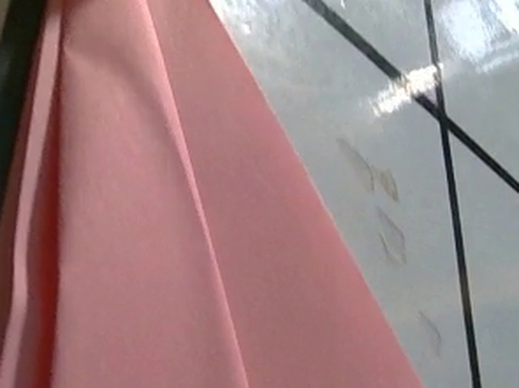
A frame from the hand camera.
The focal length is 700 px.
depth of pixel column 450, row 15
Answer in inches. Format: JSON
{"result_in": 7.1}
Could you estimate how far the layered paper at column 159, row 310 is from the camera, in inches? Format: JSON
{"result_in": 2.7}
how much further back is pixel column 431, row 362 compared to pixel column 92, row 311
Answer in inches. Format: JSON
{"result_in": 2.1}
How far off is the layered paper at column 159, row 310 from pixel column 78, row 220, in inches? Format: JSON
{"result_in": 0.5}
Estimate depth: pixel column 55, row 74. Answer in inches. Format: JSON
{"result_in": 2.6}
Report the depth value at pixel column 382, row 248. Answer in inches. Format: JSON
{"result_in": 4.5}
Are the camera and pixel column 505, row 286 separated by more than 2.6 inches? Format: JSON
{"result": true}
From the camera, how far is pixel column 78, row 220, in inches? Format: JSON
{"result_in": 2.5}
